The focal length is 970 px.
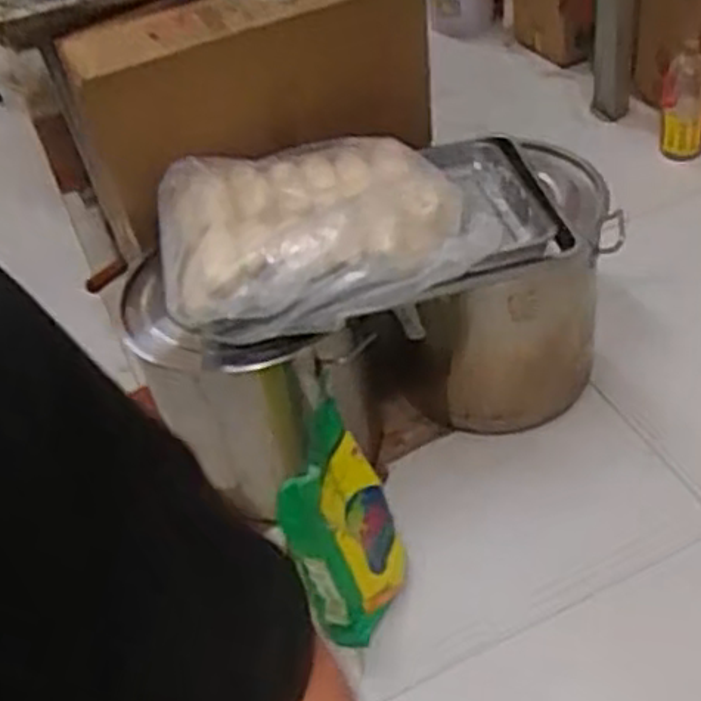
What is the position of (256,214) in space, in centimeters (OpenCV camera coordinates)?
(-14.2, -20.5, 146.5)

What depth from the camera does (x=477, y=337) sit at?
1.630m

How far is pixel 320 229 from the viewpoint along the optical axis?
1.361 m

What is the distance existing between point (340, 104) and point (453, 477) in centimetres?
69.3

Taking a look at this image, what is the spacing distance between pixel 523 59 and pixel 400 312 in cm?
135.9

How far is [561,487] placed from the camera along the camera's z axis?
1719 millimetres

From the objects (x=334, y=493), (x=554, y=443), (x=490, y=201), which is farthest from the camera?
(x=554, y=443)

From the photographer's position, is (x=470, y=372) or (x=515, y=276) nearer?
(x=515, y=276)

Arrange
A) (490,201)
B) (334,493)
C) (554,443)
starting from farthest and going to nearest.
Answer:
(554,443) > (490,201) > (334,493)

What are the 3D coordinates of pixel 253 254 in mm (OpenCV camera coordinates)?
(-136, -134, 1362)

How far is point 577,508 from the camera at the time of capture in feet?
5.532

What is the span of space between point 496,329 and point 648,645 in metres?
0.546

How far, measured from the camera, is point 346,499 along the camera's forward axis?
55.29 inches

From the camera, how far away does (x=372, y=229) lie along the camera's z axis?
1.377 meters

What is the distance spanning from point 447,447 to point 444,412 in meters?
0.065

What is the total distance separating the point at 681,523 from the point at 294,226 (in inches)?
32.48

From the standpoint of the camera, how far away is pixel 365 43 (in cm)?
152.7

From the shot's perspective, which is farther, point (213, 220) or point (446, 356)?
point (446, 356)

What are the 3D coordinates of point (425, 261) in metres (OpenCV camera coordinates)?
(0.108, -0.126, 1.374)

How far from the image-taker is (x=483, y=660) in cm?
149.7

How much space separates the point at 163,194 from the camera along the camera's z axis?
4.927ft

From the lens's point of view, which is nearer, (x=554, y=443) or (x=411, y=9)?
(x=411, y=9)

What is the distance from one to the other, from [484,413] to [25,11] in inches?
39.02
